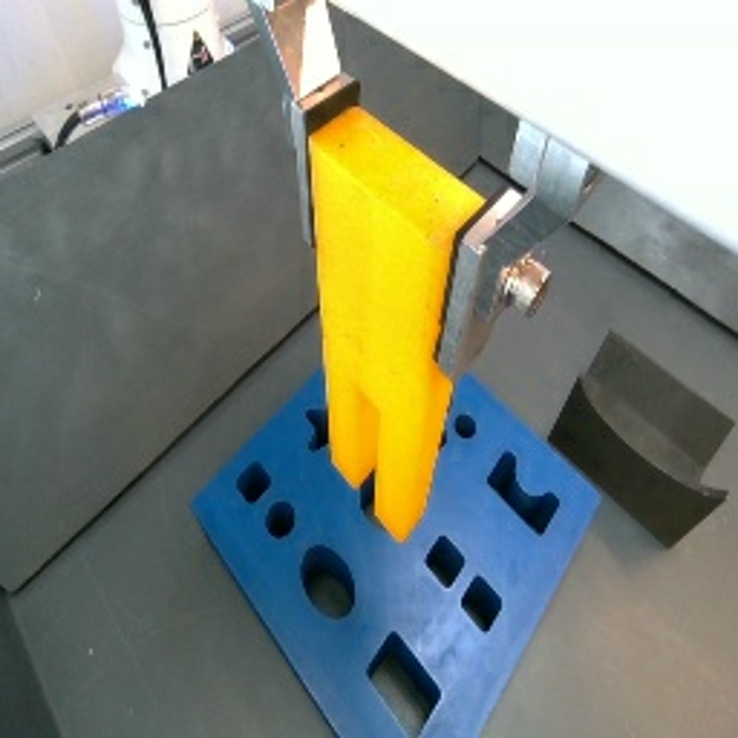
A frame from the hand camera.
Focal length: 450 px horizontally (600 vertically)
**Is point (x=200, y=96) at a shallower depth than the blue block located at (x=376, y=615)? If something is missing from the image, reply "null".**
no

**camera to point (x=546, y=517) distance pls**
0.363 m

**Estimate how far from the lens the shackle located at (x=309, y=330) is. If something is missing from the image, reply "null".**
null

